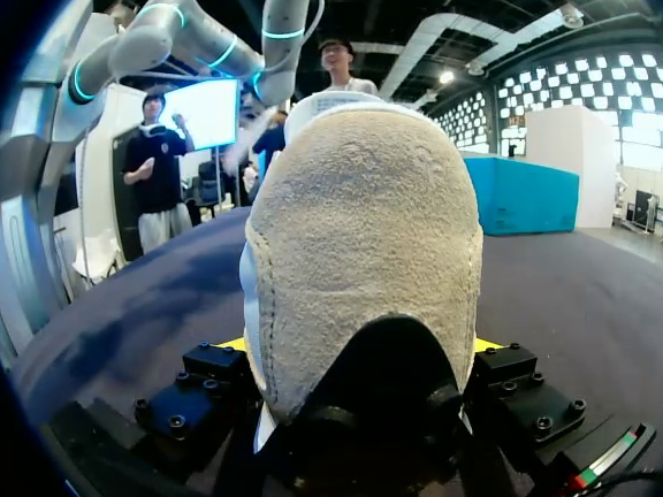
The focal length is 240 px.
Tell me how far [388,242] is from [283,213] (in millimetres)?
29

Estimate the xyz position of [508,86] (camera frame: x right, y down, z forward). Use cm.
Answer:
(432.1, -416.6, 386.8)

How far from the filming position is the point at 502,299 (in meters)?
0.174

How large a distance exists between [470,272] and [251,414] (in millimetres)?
92

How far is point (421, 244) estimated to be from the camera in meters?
0.059

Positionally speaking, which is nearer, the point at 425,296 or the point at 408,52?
the point at 425,296

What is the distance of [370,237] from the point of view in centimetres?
5.9

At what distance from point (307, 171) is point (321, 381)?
0.055m

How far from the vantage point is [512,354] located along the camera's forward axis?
0.064 metres

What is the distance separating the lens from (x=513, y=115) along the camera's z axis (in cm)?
399.6

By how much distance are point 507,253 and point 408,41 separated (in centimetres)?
588.3

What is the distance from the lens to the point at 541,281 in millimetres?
189

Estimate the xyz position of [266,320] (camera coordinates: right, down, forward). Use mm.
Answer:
(-18, 20, 63)

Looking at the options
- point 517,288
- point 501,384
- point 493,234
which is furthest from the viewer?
point 493,234

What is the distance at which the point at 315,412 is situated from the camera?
0.166 feet

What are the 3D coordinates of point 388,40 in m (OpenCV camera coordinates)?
(1.158, -4.938, 4.056)

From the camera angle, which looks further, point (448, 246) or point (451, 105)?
point (451, 105)

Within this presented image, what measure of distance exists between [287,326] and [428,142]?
0.064 metres

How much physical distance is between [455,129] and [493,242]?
7431mm

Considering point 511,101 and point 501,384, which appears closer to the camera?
point 501,384

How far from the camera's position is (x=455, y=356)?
0.059 m

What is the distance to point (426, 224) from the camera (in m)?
0.060

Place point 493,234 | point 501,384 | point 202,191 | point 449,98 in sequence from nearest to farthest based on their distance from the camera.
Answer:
1. point 501,384
2. point 493,234
3. point 202,191
4. point 449,98
